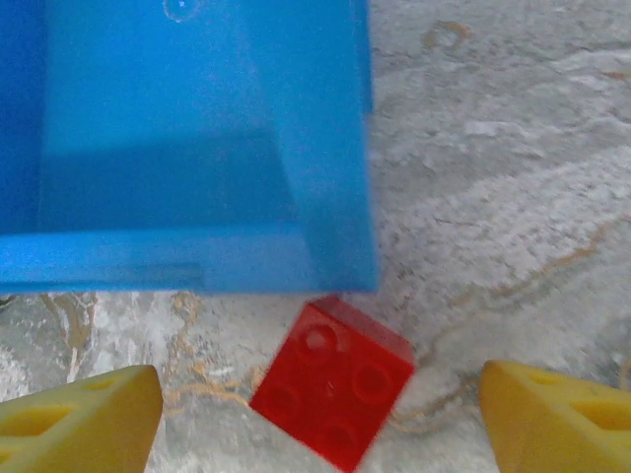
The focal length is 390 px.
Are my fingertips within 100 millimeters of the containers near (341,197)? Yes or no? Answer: Yes.
